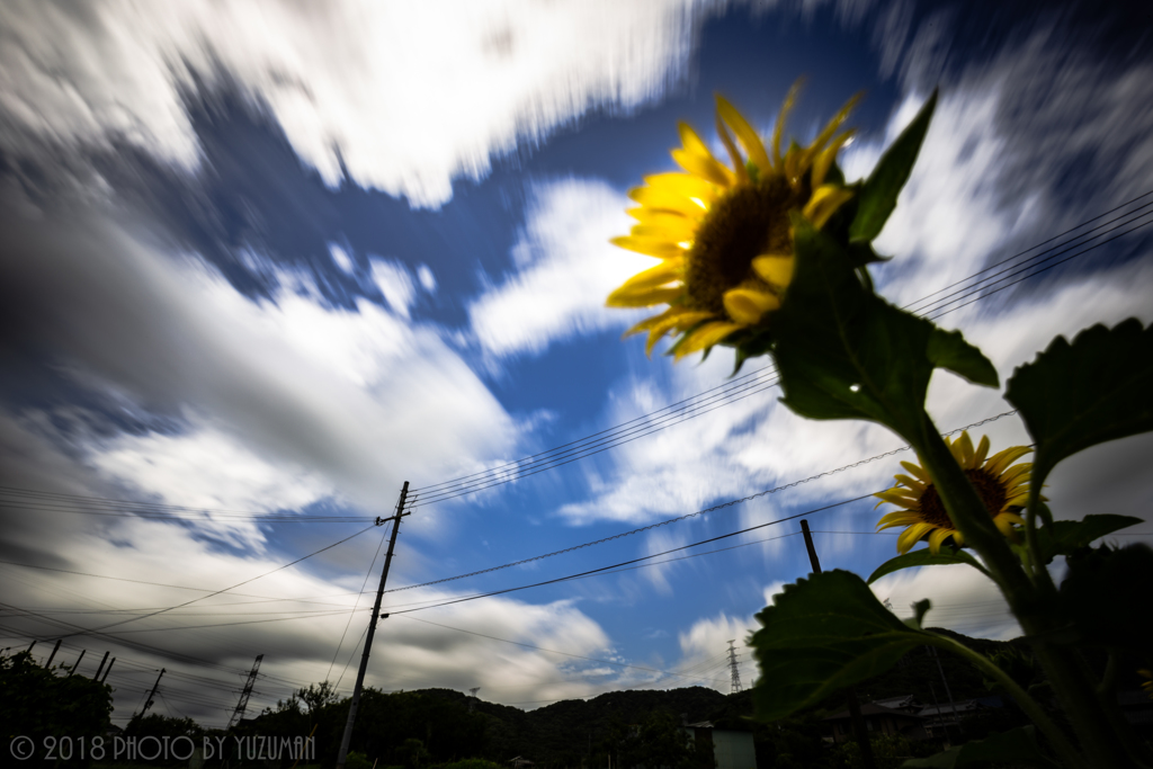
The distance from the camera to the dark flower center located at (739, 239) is 38.0 cm.
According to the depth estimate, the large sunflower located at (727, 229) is 38.5 cm from the camera.
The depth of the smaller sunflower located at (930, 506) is 55.7 cm.
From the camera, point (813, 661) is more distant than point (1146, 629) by 6.4 cm.
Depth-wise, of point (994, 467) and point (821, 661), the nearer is point (821, 661).
